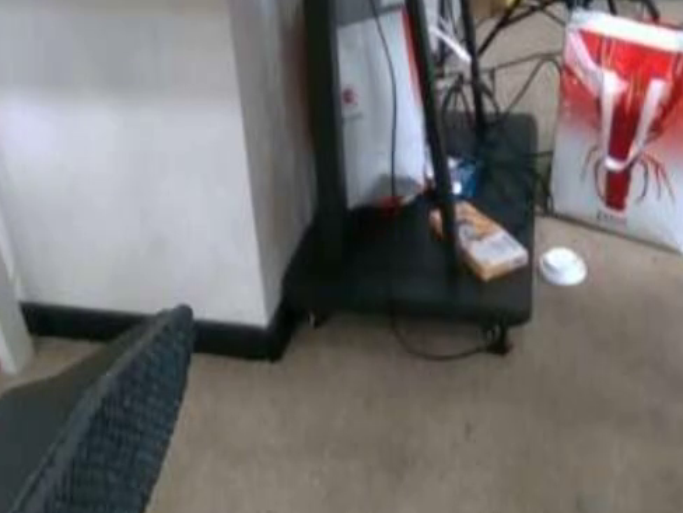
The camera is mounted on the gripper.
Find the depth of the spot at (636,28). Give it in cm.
124.4
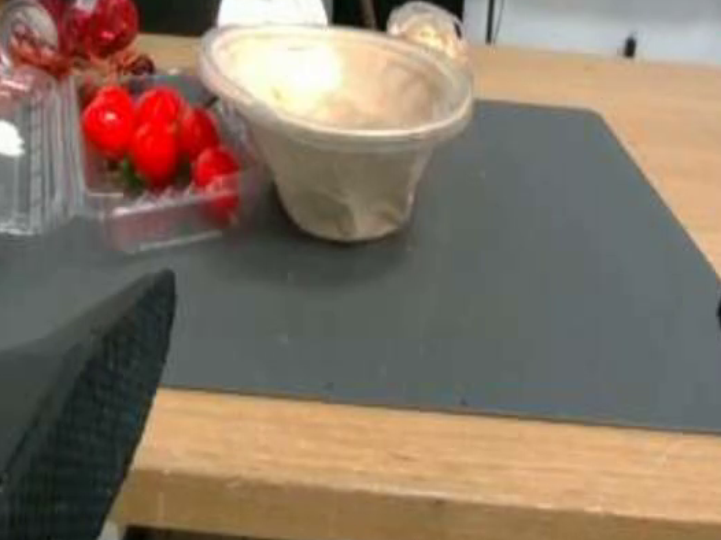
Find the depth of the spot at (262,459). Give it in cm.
23.0
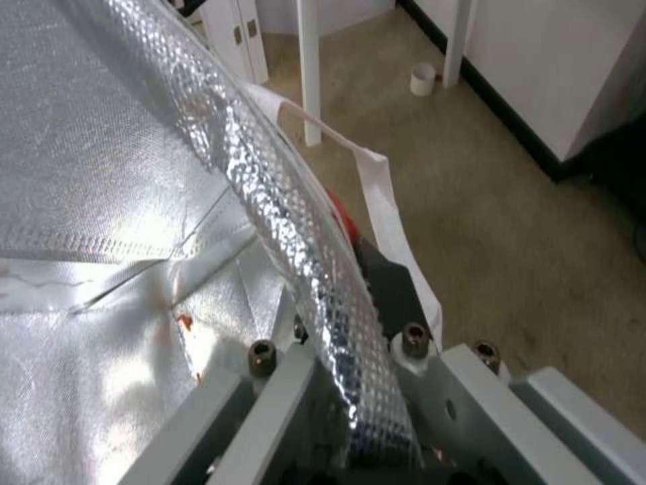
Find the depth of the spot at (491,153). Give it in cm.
100.9
